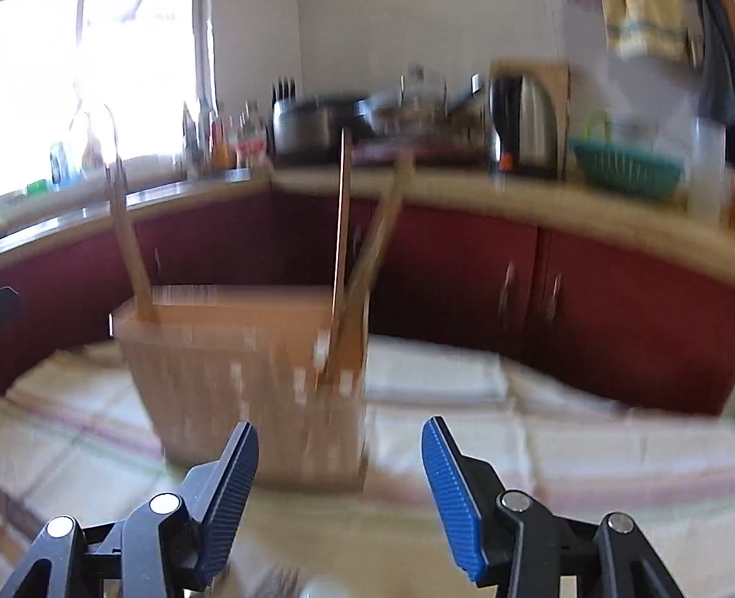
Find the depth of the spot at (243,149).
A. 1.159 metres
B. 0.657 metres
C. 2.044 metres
A
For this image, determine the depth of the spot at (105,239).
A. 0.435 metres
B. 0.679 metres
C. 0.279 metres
B
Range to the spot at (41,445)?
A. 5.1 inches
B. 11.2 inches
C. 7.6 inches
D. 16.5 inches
B
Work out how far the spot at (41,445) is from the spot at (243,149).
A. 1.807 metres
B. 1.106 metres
B
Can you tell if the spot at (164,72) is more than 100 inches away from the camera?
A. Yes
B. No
B
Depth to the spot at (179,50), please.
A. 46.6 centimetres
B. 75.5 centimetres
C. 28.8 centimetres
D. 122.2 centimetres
D
